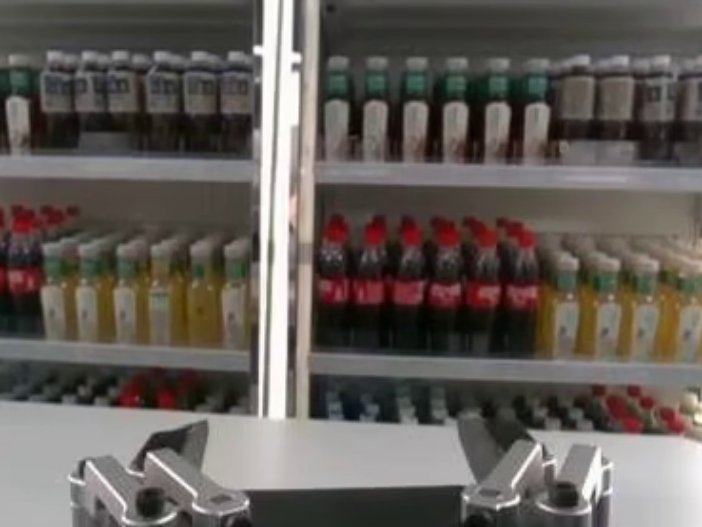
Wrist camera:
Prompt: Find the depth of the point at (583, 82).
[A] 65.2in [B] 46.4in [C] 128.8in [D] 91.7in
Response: [B]

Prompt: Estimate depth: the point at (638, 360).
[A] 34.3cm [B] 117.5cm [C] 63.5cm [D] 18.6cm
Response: [B]

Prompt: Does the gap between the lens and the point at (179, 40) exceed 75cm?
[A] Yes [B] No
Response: [A]

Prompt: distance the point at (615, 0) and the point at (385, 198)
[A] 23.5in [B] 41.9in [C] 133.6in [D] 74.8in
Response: [A]

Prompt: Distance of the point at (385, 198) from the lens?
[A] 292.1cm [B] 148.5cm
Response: [B]

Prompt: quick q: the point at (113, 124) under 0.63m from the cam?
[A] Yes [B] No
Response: [B]

